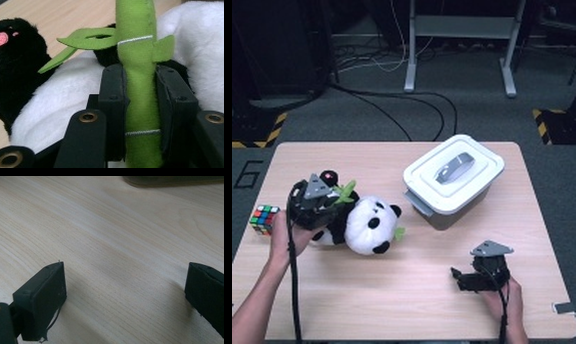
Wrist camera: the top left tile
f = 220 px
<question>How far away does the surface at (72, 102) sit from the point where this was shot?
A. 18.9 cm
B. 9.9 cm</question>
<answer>B</answer>
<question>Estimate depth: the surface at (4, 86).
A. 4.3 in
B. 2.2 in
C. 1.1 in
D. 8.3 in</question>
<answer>A</answer>
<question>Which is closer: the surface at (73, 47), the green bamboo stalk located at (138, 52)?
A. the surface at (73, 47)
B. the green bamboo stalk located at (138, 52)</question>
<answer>B</answer>
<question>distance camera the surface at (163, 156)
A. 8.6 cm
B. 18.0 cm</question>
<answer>A</answer>
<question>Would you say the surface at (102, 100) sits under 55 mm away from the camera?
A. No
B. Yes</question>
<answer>A</answer>
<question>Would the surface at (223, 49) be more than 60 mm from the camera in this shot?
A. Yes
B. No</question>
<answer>A</answer>
